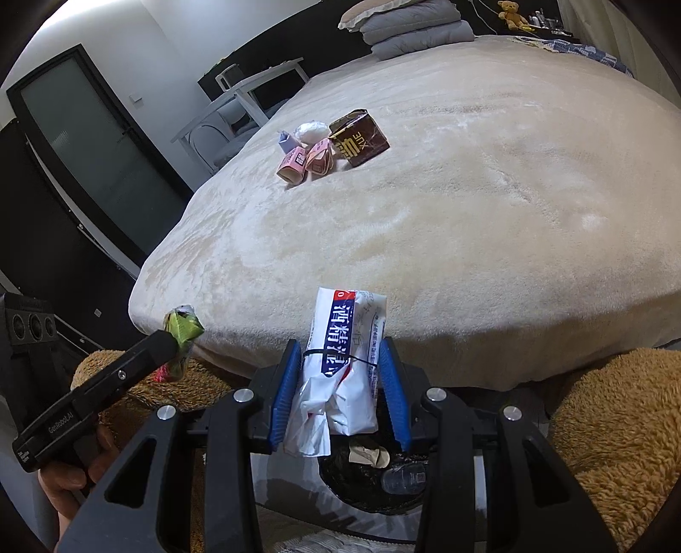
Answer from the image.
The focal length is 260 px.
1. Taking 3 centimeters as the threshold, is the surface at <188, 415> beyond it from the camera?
yep
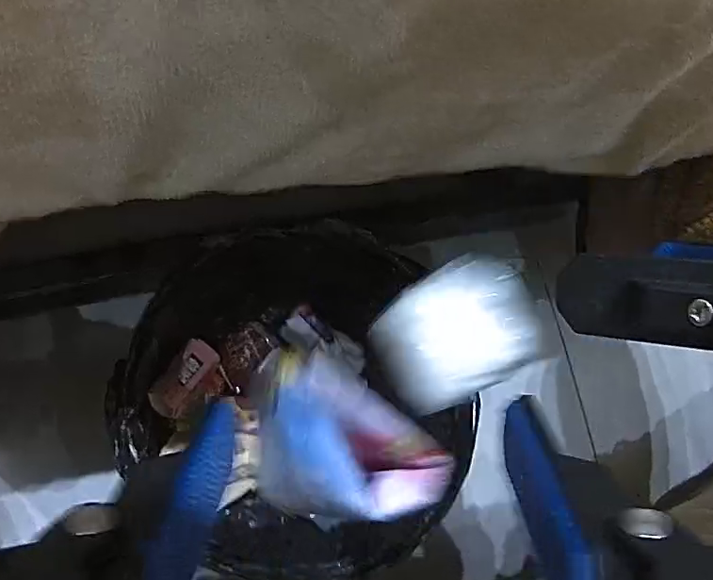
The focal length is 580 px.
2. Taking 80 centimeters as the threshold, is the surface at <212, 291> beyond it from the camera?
nope
